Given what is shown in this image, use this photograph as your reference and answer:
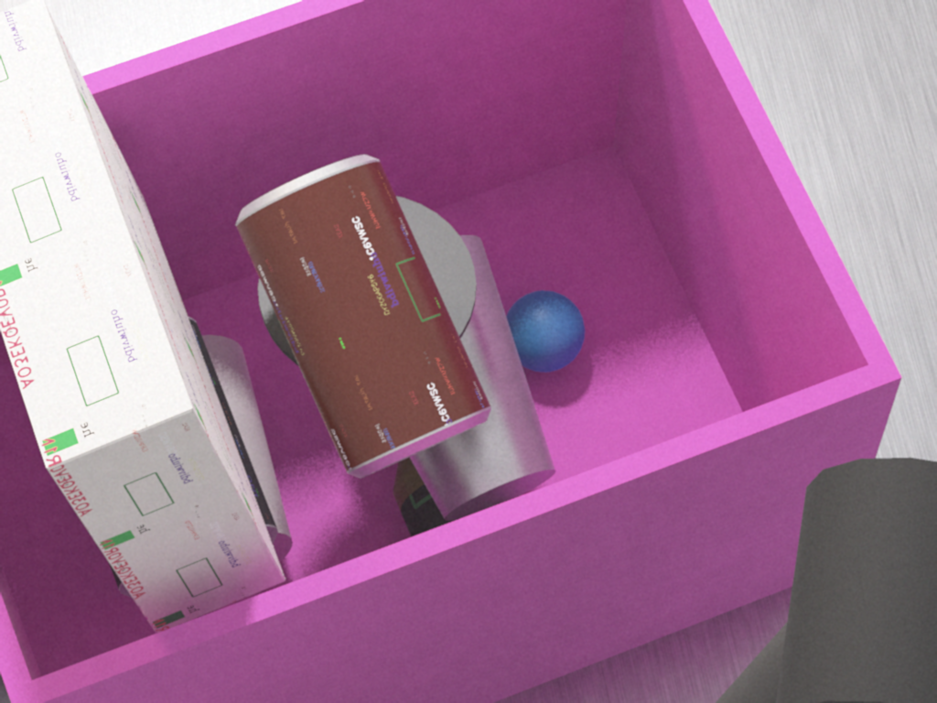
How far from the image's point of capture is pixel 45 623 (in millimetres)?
1363

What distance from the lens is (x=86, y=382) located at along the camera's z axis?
1064 mm

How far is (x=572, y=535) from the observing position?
118.9 cm

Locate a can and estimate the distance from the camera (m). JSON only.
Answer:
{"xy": [362, 314], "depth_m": 1.176}

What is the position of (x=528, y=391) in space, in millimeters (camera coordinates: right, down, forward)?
(27, 18, 1310)

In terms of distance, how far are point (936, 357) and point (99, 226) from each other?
49.8 centimetres

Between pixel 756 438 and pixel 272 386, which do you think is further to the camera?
pixel 272 386

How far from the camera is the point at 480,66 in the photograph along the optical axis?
52.96 inches

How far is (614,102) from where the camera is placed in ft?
4.69

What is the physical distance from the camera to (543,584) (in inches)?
48.42

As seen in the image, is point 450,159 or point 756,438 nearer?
point 756,438

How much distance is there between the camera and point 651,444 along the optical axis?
140.1 centimetres

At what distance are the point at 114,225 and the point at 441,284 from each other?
8.21 inches

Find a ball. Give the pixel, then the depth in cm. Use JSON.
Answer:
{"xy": [546, 330], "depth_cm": 138.5}

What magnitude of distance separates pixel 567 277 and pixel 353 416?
28.3 centimetres

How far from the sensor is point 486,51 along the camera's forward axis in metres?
1.33

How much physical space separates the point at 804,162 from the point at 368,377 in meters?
0.38

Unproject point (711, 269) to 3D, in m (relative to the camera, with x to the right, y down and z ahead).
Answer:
(0.115, -0.039, 1.370)
